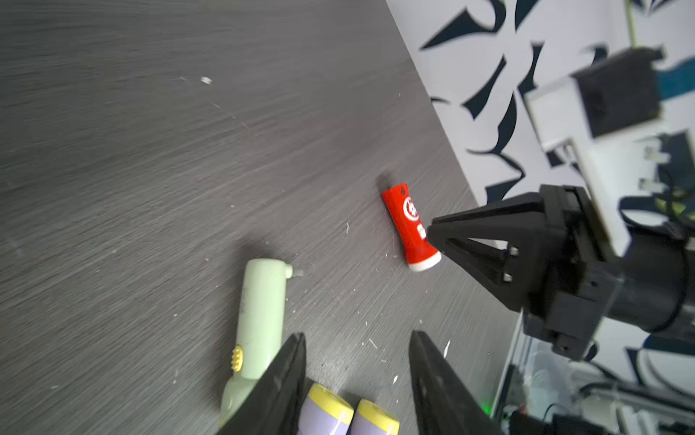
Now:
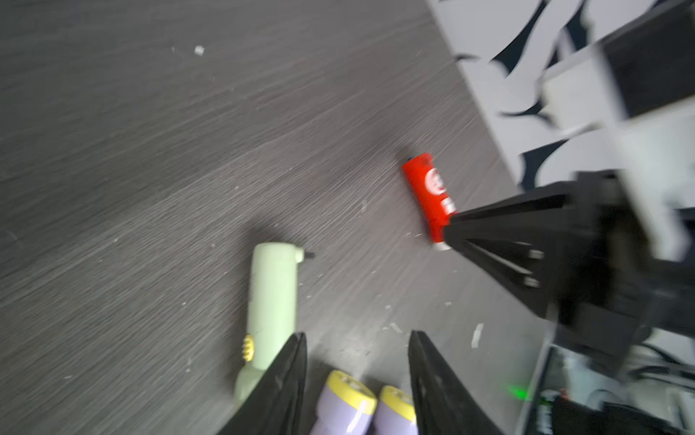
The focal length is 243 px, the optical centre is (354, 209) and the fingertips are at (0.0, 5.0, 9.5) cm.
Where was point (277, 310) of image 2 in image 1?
[267, 322]
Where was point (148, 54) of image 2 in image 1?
[160, 81]
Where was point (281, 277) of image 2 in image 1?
[271, 291]
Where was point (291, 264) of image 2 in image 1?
[281, 279]
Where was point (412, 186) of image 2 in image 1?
[391, 212]
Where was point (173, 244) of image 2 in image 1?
[169, 257]
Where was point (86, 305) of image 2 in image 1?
[79, 314]
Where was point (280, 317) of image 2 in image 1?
[269, 328]
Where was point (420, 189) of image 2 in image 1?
[398, 214]
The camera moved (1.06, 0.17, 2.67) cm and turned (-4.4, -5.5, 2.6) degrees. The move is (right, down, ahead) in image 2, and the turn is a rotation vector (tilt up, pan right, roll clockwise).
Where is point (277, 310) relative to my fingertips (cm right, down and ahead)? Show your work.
Match in image 1: (267, 322)
Lens distortion: small
With the camera's turn undone = (267, 322) rotated by (4.4, 5.5, -2.6) degrees = (299, 300)
Shift in x = 299 - 277 = 22 px
Pixels from centre = 299 - 354 = -55 px
Depth = (focal length * move right - pixels from centre * move ahead) / shift = (243 * 1.06 - (-55) * 2.67) / 22 = (257.58 - (-146.85)) / 22 = 404.43 / 22 = 18.4 cm
Right of the camera: about -5.8 cm
Down from the camera: about 7.2 cm
From the fingertips = (right, down, depth) - fingertips = (-5.8, 7.2, 18.4) - (0.0, 5.0, 9.5) = (-5.8, 2.2, 8.9) cm
Is that point where the fingertips would close? no
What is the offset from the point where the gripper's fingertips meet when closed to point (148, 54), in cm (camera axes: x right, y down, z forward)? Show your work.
Match in image 1: (160, 81)
Lens distortion: small
With the camera's turn undone = (160, 81) rotated by (4.4, 5.5, -2.6) degrees = (183, 75)
Shift in x = 183 - 148 = 35 px
Pixels from centre = 183 - 354 = -171 px
Depth = (focal length * move right - pixels from centre * move ahead) / shift = (243 * 1.06 - (-171) * 2.67) / 35 = (257.58 - (-456.57)) / 35 = 714.15 / 35 = 20.4 cm
Right of the camera: about -17.3 cm
Down from the camera: about -12.1 cm
From the fingertips = (right, down, depth) - fingertips = (-17.3, -12.1, 20.4) - (0.0, 5.0, 9.5) = (-17.3, -17.1, 10.9) cm
Is that point where the fingertips would close? no
